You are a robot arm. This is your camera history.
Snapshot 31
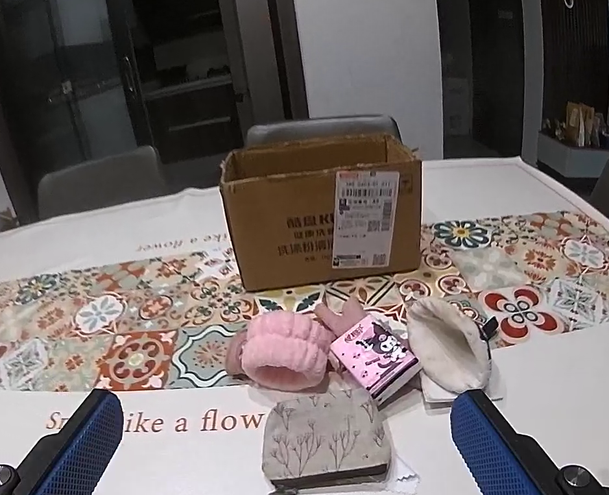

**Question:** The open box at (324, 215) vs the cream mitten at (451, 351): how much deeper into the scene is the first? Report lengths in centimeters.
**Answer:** 12.8

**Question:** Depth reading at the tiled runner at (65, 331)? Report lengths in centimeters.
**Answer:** 47.5

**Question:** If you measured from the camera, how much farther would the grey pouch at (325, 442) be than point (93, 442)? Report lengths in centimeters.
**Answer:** 20.5

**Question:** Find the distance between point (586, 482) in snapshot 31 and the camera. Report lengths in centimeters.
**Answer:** 5.9

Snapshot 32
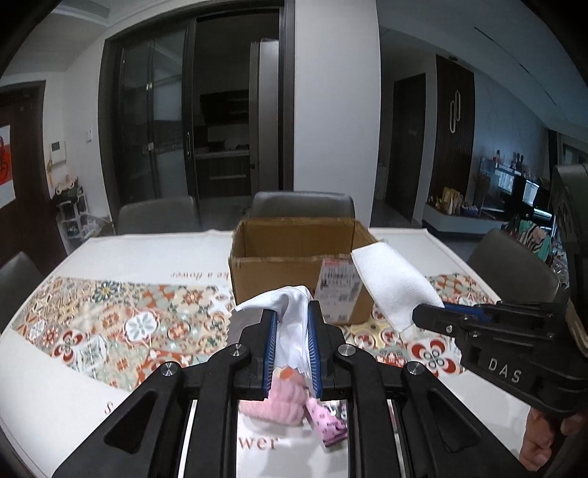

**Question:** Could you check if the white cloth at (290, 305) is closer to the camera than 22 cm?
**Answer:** Yes

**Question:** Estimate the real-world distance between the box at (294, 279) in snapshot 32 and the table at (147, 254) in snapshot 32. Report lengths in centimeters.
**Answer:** 53.7

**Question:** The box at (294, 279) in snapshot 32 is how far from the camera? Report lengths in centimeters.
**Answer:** 32.2

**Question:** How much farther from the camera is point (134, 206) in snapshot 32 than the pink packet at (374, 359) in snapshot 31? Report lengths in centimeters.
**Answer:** 39.0

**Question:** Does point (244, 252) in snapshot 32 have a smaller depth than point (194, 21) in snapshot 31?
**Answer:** Yes

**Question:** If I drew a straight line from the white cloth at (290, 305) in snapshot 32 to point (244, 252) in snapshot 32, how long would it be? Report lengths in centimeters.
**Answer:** 33.5

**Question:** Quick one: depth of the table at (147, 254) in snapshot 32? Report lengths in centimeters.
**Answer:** 60.6

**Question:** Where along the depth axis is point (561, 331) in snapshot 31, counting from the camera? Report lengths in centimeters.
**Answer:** 37.7

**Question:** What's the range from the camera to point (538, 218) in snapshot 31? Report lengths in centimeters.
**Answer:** 60.4

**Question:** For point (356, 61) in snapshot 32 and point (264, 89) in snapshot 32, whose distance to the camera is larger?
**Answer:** point (264, 89) in snapshot 32

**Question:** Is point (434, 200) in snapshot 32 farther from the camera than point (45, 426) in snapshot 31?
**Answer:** Yes

